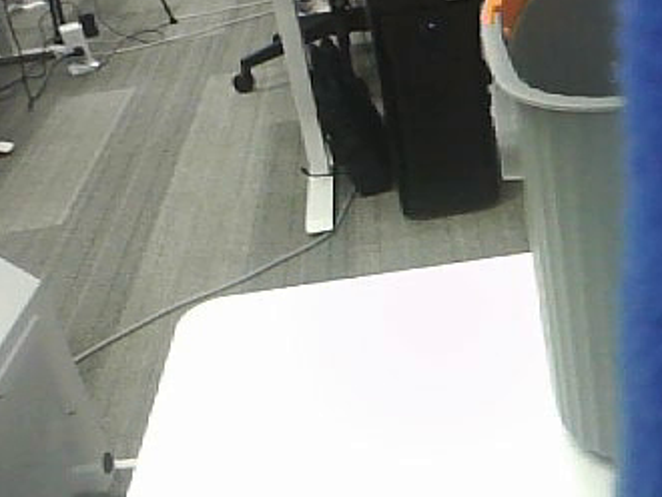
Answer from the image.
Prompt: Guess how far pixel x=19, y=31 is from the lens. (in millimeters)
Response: 3873

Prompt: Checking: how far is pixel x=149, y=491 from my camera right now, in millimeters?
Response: 523

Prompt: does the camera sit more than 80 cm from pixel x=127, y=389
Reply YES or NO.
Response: YES

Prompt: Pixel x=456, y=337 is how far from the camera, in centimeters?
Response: 58.9

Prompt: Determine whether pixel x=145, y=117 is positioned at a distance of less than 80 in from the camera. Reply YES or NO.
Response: NO

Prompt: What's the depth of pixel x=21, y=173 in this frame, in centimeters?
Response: 279.6

